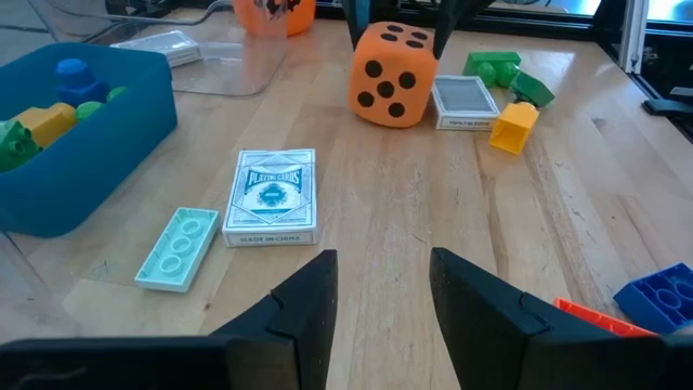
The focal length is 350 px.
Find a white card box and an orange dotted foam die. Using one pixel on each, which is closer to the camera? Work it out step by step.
White card box: at (271, 218), depth ≈ 25.1 cm
Orange dotted foam die: at (395, 63), depth ≈ 32.0 cm
Compare the depths: 25.1 < 32.0
Answer: white card box
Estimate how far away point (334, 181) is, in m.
0.309
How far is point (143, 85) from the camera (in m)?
0.296
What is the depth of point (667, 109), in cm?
40.4
